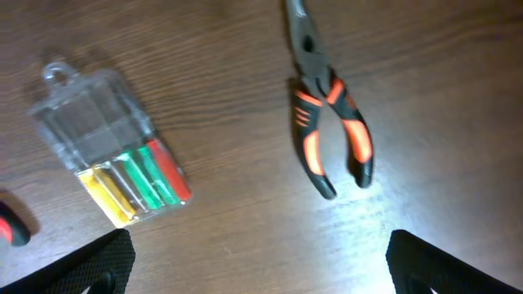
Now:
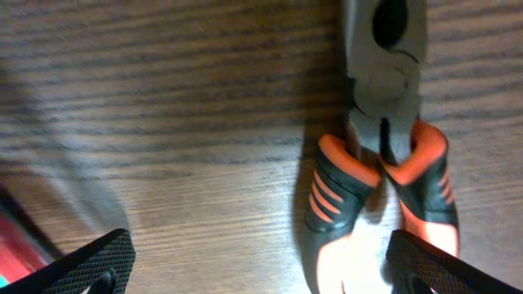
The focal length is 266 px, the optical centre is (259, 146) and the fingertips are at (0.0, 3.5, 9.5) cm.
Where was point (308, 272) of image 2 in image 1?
[303, 161]
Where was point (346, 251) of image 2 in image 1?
[318, 142]
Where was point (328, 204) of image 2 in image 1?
[303, 117]
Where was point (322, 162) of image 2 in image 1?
[297, 100]
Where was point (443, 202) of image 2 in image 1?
[351, 109]
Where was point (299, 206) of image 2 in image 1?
[294, 130]
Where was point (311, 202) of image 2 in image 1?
[297, 121]
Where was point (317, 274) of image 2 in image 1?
[307, 158]
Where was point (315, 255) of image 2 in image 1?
[303, 146]
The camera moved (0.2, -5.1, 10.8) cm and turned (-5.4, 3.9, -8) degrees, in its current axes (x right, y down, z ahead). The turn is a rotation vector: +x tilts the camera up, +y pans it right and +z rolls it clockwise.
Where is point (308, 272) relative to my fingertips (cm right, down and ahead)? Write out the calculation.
In image 1: (303, 161)
Lens distortion: small
With the camera's turn undone = (303, 161) rotated by (5.4, -3.9, 8) degrees = (284, 141)
Shift in y = 141 - 272 = -131 px
Pixels from centre = 141 - 146 = -5 px
Depth = (focal length * move down - pixels from centre * move ahead) / shift = (266 * (-5.1) - (-5) * 10.8) / (-131) = (-1356.6 - (-54)) / (-131) = -1302.6 / (-131) = 9.9 cm
Right of the camera = (x - centre x) * depth / focal length = (308 - 259) * 9.9 / 266 = 1.8 cm
Down from the camera = (y - centre y) * depth / focal length = (272 - 146) * 9.9 / 266 = 4.7 cm
Offset = (right, down, depth) - fingertips = (1.8, 4.7, 9.9) - (0.0, 3.5, 9.5) = (1.8, 1.2, 0.4) cm
Would closing now pinch that exact spot? maybe
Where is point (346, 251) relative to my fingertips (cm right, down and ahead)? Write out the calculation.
In image 1: (318, 142)
Lens distortion: small
With the camera's turn undone = (318, 142) rotated by (5.4, -3.9, 8) degrees = (301, 124)
Shift in y = 124 - 251 = -127 px
Pixels from centre = 124 - 146 = -22 px
Depth = (focal length * move down - pixels from centre * move ahead) / shift = (266 * (-5.1) - (-22) * 10.8) / (-127) = (-1356.6 - (-237.6)) / (-127) = -1119 / (-127) = 8.8 cm
Right of the camera = (x - centre x) * depth / focal length = (346 - 259) * 8.8 / 266 = 2.9 cm
Down from the camera = (y - centre y) * depth / focal length = (251 - 146) * 8.8 / 266 = 3.5 cm
Offset = (right, down, depth) - fingertips = (2.9, 3.5, 8.8) - (0.0, 3.5, 9.5) = (2.9, 0.0, -0.7) cm
Would closing now pinch that exact spot? maybe
